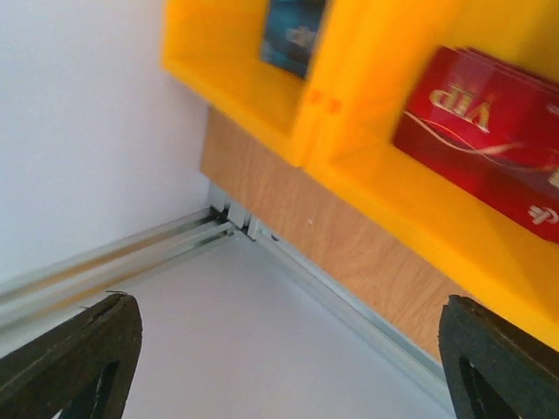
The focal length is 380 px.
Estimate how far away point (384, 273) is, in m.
0.25
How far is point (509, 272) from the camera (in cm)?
13.7
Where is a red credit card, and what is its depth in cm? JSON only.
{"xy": [508, 133], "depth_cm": 16.5}
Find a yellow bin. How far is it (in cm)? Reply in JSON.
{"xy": [528, 8], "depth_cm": 16.6}
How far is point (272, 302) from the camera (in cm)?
34.3
